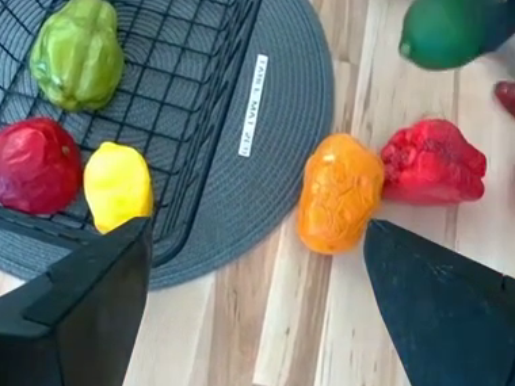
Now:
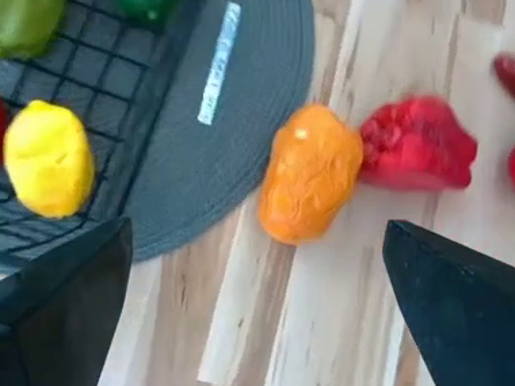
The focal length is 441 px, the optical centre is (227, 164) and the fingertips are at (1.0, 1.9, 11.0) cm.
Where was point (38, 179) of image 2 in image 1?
[112, 207]
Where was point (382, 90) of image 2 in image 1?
[397, 118]
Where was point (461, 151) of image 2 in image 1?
[472, 165]
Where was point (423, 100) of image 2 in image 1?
[432, 123]
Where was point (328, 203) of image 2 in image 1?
[358, 216]
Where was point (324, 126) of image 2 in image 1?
[348, 150]
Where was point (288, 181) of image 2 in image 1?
[321, 198]
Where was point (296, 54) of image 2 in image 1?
[318, 93]
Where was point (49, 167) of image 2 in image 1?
[120, 196]
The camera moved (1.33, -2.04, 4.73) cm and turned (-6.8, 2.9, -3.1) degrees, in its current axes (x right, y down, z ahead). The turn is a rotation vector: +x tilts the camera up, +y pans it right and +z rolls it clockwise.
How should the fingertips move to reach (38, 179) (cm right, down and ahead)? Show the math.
Same point in image 1: (112, 207)
Lens distortion: small
Without the rotation = (112, 207) rotated by (6.8, -2.9, 3.1) degrees = (88, 148)
Parallax in x = 88 - 38 = 50 px
Pixels from centre = 88 - 227 = -139 px
Depth = (focal length × move right - pixels from centre × move ahead) / parallax = (441 × 1.33 - (-139) × 4.73) / 50 = (586.53 - (-657.47)) / 50 = 1244 / 50 = 24.9 cm
Right of the camera = (x - centre x) × depth / focal length = (38 - 227) × 24.9 / 441 = -10.7 cm
Down from the camera = (y - centre y) × depth / focal length = (179 - 164) × 24.9 / 441 = 0.8 cm
Offset = (right, down, depth) - fingertips = (-10.7, 0.8, 24.9) - (1.0, 1.9, 11.0) = (-11.7, -1.1, 13.9) cm
Would the fingertips close on that exact spot? no
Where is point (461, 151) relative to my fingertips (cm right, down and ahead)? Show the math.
Same point in image 1: (472, 165)
Lens distortion: small
Without the rotation = (472, 165) rotated by (6.8, -2.9, 3.1) degrees = (446, 126)
Parallax in y = 126 - 151 = -25 px
Pixels from centre = 126 - 164 = -38 px
Depth = (focal length × move down - pixels from centre × move ahead) / parallax = (441 × (-2.04) - (-38) × 4.73) / (-25) = (-899.64 - (-179.74)) / (-25) = -719.9 / (-25) = 28.8 cm
Right of the camera = (x - centre x) × depth / focal length = (461 - 227) × 28.8 / 441 = 15.3 cm
Down from the camera = (y - centre y) × depth / focal length = (151 - 164) × 28.8 / 441 = -0.8 cm
Offset = (right, down, depth) - fingertips = (15.3, -0.8, 28.8) - (1.0, 1.9, 11.0) = (14.3, -2.7, 17.8) cm
Would the fingertips close on that exact spot? no
